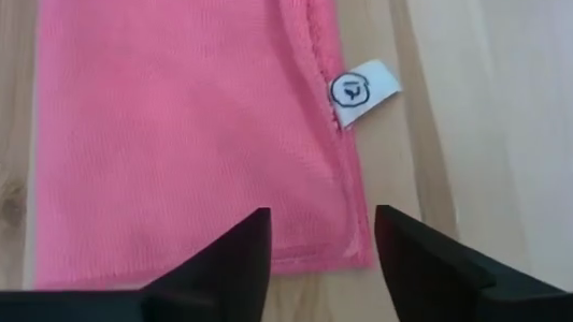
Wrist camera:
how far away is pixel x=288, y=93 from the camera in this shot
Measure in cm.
15.8 centimetres

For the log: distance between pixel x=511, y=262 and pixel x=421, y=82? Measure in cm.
8.7 centimetres

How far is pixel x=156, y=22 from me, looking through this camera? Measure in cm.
16.8 centimetres

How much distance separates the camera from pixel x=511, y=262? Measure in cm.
14.6 centimetres

